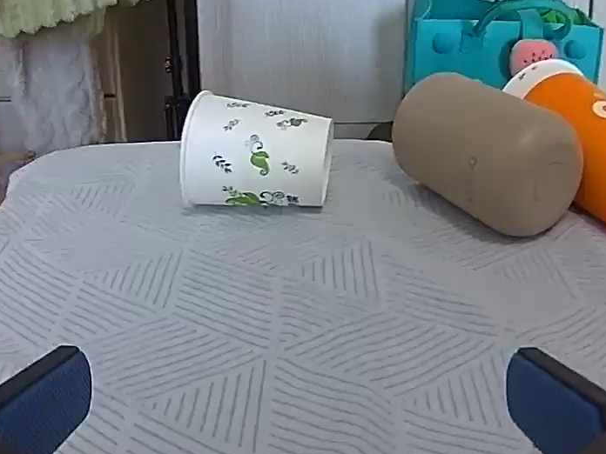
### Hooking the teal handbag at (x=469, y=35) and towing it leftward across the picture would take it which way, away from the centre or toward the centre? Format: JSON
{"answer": "toward the centre"}

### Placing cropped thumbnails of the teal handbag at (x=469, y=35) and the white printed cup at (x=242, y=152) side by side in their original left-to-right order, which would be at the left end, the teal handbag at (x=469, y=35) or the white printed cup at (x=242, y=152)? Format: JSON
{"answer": "the white printed cup"}

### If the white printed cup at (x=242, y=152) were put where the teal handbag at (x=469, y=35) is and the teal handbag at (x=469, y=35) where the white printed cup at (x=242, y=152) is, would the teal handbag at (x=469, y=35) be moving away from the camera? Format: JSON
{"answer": "no"}

